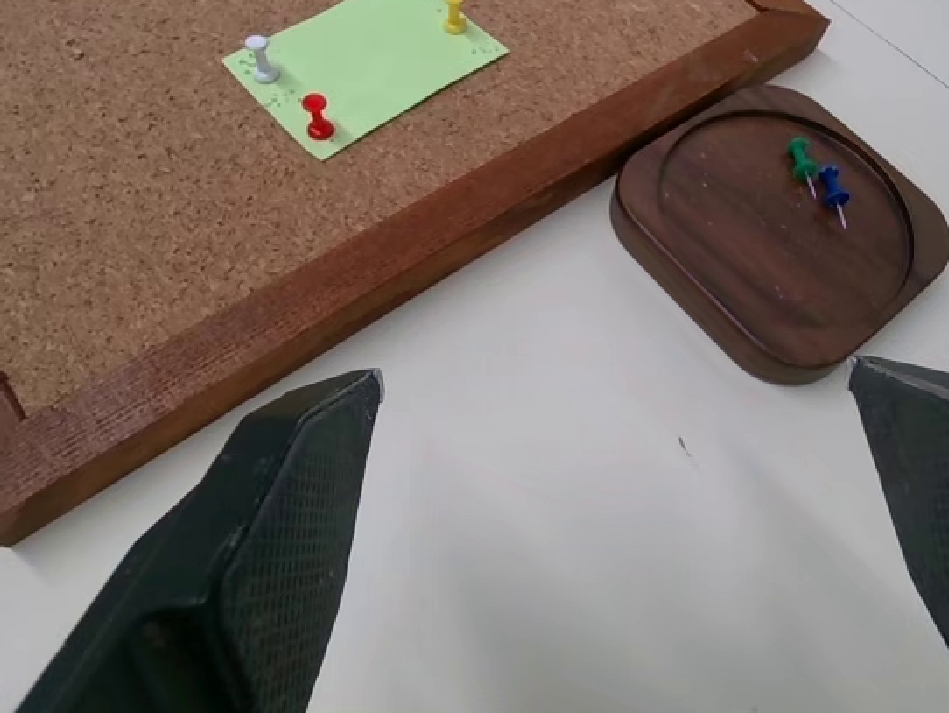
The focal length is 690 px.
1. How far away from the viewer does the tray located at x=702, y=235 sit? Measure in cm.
20.5 cm
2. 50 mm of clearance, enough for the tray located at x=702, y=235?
No
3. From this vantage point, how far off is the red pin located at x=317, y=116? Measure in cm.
19.7 cm
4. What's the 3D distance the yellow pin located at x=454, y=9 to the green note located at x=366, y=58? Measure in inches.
1.3 in
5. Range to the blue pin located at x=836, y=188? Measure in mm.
215 mm
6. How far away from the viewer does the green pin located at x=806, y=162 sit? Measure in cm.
21.9 cm
